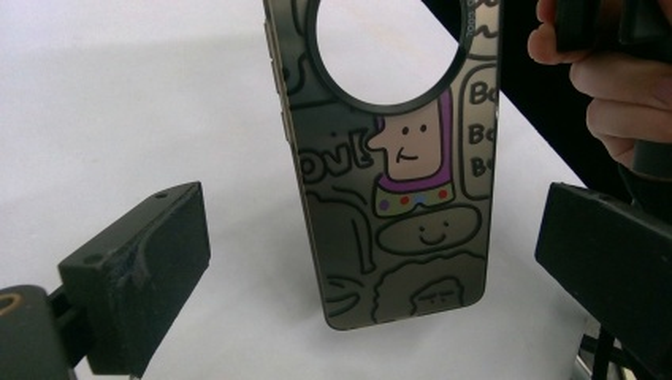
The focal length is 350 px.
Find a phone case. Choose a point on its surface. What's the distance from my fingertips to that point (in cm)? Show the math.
Where the fingertips would meet: pixel (366, 196), depth ≈ 11.2 cm
Phone case: pixel (395, 162), depth ≈ 13.1 cm
Ahead = object depth - fingertip depth = 13.1 - 11.2 = 1.9 cm
Right of the fingertips ≈ 1.3 cm
Down from the fingertips ≈ -1.3 cm
Total distance = sqrt(ahead^2 + right^2 + down^2) = sqrt(1.9^2 + 1.3^2 + (-1.3)^2) = 2.6 cm
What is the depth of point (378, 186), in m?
0.13
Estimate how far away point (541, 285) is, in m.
0.29
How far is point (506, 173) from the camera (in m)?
0.34
